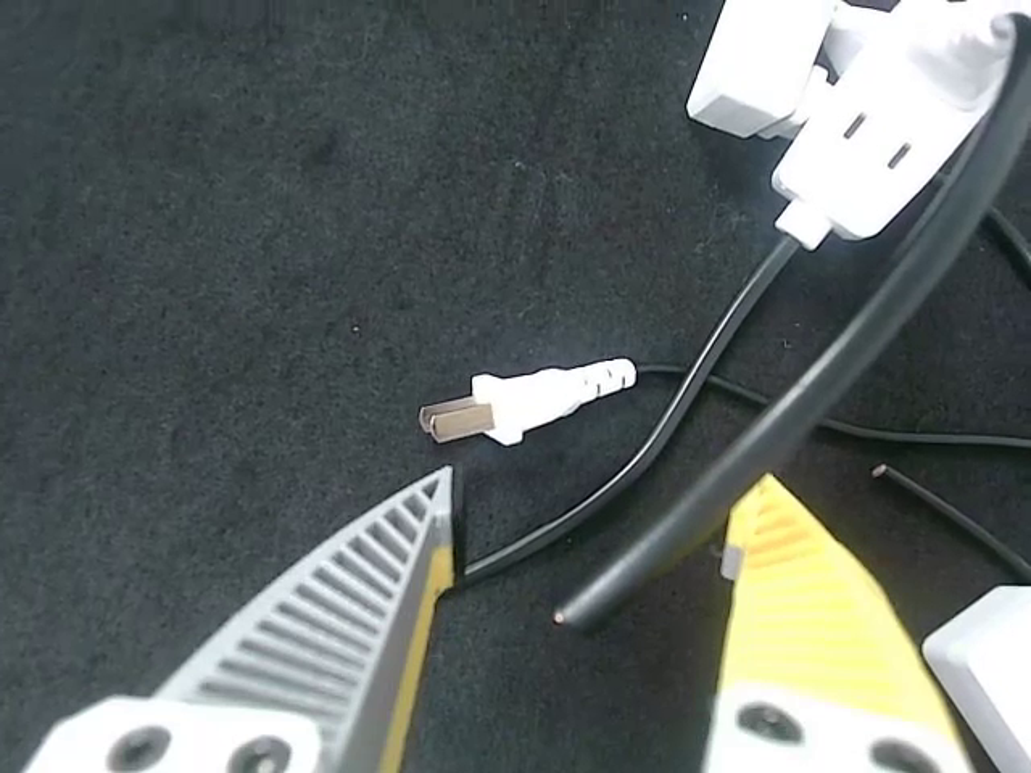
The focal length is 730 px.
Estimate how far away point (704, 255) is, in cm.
19.4
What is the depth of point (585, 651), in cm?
17.2
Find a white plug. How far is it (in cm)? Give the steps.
Pixel: (503, 409)
Opposite edges: (419, 418), (595, 398)
Apparent span = sqrt((595 - 419)^2 + (418 - 398)^2) = 177 px
True span ≈ 4.4 cm
Distance from the camera = focal length * true span / apparent span = 730 * 4.4 / 177 = 18.1 cm
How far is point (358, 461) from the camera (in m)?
0.18
